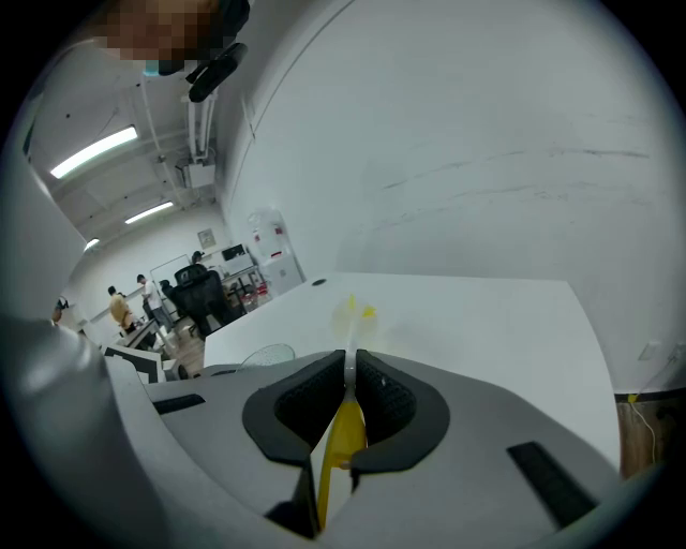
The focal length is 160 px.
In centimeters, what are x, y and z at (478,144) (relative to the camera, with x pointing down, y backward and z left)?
(-39.8, -34.7, -40.4)

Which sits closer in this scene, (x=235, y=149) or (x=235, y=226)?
(x=235, y=149)

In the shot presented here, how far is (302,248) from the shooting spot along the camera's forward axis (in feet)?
4.333

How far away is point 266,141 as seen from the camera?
109.9 cm

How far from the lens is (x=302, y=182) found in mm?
999

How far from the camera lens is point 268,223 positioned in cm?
135.7

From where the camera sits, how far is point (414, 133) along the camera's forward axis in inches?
18.28

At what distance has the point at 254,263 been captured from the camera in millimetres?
2778

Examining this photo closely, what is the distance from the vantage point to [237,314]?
1.398m

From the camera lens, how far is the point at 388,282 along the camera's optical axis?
0.498m

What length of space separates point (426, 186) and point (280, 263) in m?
1.289

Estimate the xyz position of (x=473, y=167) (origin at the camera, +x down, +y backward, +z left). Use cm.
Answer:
(-33.3, -39.4, -39.8)

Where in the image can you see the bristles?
(354,313)

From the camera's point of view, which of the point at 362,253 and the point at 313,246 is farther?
the point at 313,246

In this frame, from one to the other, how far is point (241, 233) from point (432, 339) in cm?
341.1

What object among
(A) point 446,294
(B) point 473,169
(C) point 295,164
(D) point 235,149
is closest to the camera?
(A) point 446,294

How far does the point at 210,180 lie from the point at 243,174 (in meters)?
1.741

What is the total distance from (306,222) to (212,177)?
308.9 centimetres
